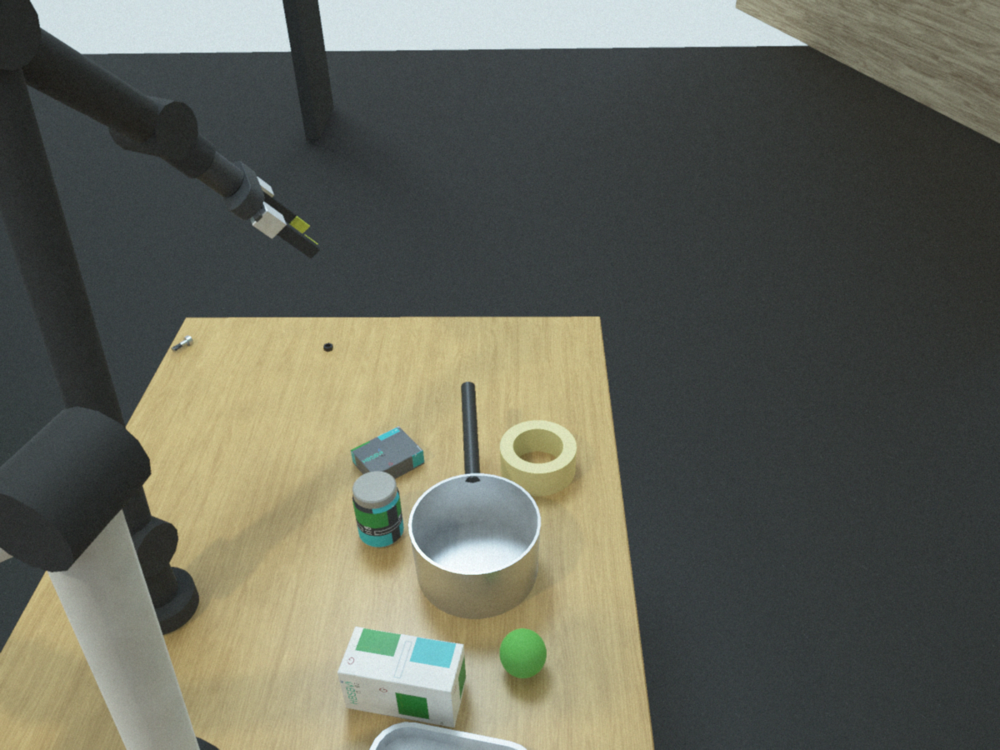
Question: How far does the jar at (377, 509) lie from the point of view of this shot?
A: 1.11m
B: 0.62m
Answer: A

Question: which is nearer, the ball at (522, 653) or the point at (868, 222)
A: the ball at (522, 653)
B: the point at (868, 222)
Answer: A

Question: Compare the depth of the box at (403, 676) and the point at (497, 179). Which is farther?
A: the point at (497, 179)
B: the box at (403, 676)
Answer: A

Question: Tell me which of the point at (507, 505) and the point at (135, 643) is more distant from the lens.
A: the point at (135, 643)
B: the point at (507, 505)
Answer: B

